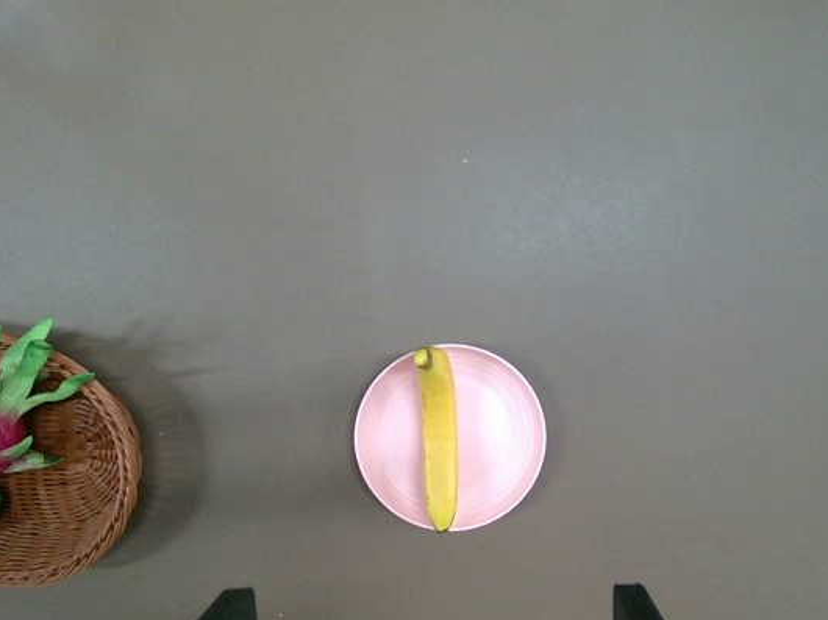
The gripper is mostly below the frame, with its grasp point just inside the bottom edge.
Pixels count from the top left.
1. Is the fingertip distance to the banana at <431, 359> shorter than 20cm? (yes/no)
No
